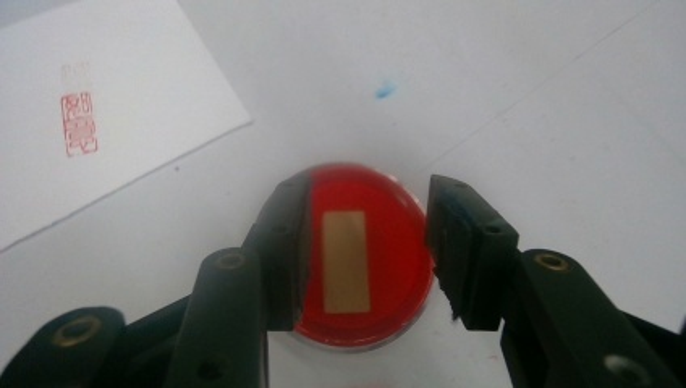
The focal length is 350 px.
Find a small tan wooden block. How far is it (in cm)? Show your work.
Position in the image: (343, 230)
Edge pixels: (343, 211), (347, 313)
Size in the image = √((347 - 343)² + (313 - 211)²) = 102 px
Physical size ≈ 3.5 cm
Distance from the camera = focal length × physical size / size in the image = 350 × 3.5 / 102 = 12.0 cm
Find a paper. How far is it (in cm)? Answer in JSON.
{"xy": [117, 96], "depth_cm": 17.0}
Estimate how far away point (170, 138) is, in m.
0.167
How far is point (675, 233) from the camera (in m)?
0.185
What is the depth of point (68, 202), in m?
0.153
